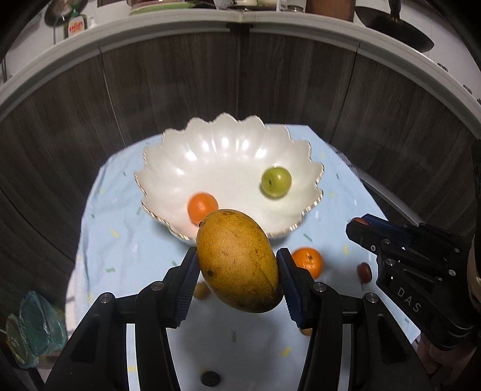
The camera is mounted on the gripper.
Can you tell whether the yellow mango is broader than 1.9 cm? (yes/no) Yes
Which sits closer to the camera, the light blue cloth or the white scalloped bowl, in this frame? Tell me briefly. The light blue cloth is closer.
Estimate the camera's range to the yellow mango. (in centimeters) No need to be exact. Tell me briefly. The depth is 10 cm.
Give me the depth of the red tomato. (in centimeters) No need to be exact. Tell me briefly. Close to 21 cm.
